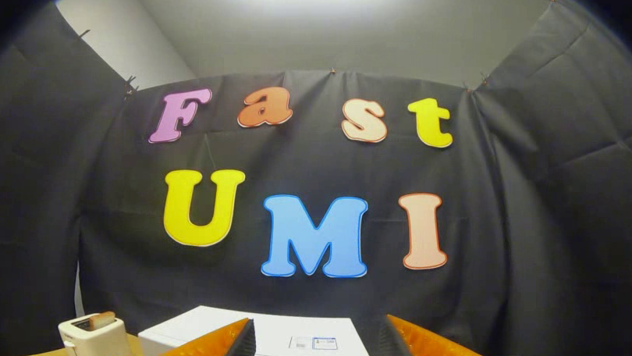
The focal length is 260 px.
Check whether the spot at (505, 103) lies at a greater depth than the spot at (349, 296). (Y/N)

Y

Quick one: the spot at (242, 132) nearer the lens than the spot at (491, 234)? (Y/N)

N

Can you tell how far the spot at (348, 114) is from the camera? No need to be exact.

approx. 104 cm

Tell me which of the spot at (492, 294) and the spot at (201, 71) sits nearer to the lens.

the spot at (492, 294)

